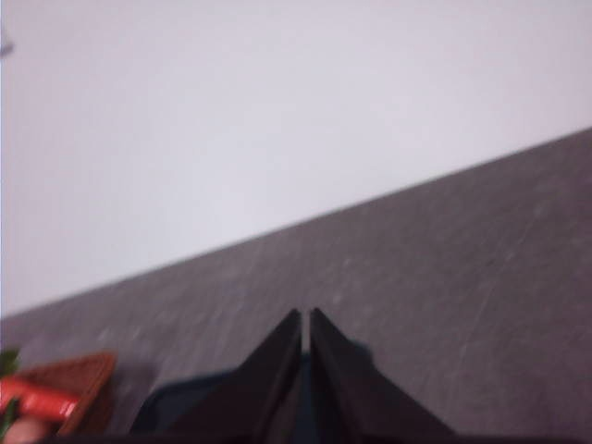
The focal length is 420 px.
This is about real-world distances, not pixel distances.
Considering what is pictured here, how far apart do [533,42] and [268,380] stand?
739mm

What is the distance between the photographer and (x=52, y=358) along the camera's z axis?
68.2 cm

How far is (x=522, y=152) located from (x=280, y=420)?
75.0cm

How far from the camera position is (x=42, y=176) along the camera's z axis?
80.6 centimetres

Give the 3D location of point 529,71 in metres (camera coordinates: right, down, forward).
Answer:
(0.359, -0.237, 0.665)

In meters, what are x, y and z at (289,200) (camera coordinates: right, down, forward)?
(-0.025, -0.039, 0.789)

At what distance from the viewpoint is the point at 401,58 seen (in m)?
0.671

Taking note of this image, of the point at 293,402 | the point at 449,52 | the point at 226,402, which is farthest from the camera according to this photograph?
the point at 449,52

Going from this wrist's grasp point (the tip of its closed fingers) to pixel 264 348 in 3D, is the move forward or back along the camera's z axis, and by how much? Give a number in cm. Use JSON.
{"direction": "back", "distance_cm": 2.8}

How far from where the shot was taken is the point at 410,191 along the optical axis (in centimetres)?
74.1

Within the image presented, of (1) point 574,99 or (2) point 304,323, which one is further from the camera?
(1) point 574,99

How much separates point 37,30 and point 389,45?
581 millimetres

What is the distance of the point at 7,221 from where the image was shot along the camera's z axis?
0.856 m

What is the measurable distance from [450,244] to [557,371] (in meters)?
0.230

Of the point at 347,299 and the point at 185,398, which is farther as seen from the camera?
the point at 347,299

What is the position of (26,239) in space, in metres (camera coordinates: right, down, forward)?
(-0.576, 0.038, 0.871)

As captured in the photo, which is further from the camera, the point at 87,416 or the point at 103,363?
the point at 103,363

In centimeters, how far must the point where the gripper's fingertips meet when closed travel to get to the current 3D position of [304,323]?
40.5

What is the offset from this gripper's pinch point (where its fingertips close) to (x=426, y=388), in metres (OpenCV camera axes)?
(0.108, 0.119, 0.248)

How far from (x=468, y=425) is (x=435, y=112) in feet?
1.695

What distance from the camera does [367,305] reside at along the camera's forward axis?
0.503 meters

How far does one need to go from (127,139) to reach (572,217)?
708mm

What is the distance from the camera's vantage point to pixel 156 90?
72.0 cm

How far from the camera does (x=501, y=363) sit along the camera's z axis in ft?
1.198

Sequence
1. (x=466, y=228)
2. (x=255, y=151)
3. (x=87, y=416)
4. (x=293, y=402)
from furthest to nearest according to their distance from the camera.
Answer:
(x=255, y=151), (x=466, y=228), (x=87, y=416), (x=293, y=402)

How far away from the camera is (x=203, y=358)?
1.736ft

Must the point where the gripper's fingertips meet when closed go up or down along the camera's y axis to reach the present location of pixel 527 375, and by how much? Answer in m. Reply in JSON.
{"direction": "down", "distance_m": 0.098}
